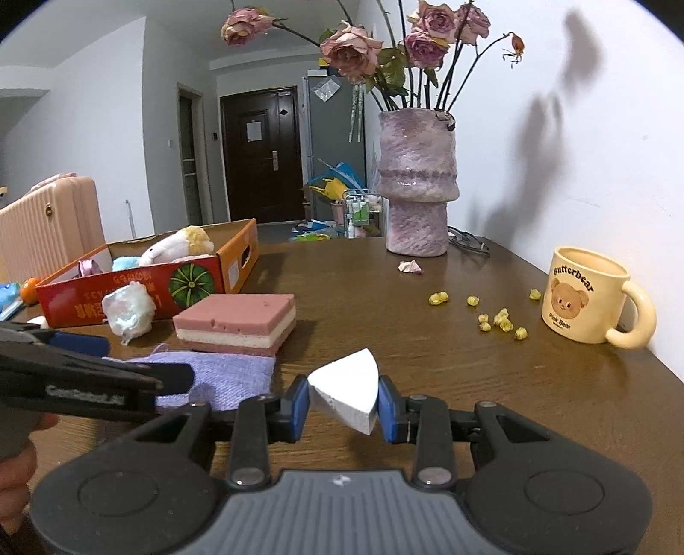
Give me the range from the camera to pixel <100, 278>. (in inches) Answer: About 12.2 inches from the camera.
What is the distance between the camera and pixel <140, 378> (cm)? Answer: Around 11.5 centimetres.
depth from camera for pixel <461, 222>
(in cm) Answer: I'd estimate 80.6 centimetres.
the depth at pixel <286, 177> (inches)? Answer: Close to 175.8 inches.
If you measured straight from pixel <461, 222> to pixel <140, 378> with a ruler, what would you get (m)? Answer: Around 0.847 metres.
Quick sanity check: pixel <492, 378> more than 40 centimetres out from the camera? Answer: No
